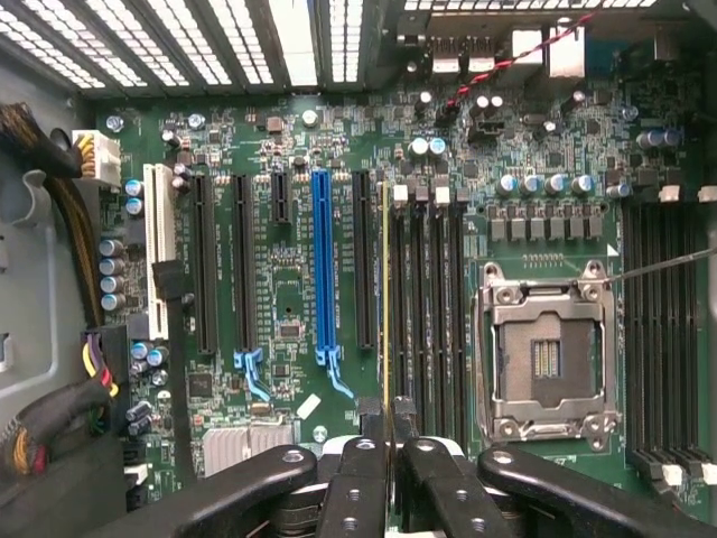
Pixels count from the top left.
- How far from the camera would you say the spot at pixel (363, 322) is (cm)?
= 22.5
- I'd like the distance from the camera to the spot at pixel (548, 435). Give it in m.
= 0.233
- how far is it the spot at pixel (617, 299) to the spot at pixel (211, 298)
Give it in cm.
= 21.7
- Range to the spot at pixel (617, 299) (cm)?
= 23.8
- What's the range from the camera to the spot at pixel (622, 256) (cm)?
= 23.7
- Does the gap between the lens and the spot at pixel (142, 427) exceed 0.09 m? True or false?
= true
